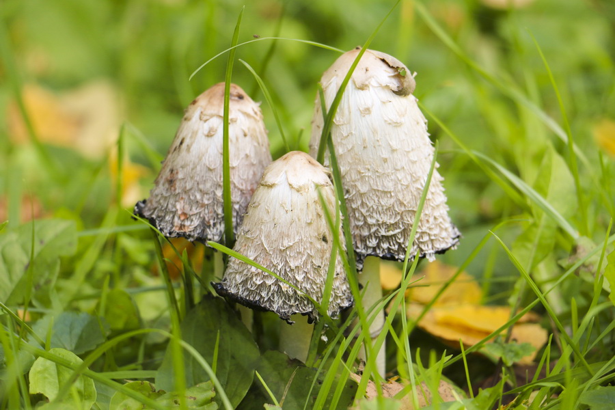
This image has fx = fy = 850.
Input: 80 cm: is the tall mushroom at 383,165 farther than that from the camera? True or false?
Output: false
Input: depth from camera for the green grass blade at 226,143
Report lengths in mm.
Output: 336 mm.
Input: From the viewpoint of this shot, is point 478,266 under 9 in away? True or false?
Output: false
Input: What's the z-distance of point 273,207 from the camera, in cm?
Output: About 33.2 cm.
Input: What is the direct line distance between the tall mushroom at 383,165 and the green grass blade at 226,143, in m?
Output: About 0.064 m.
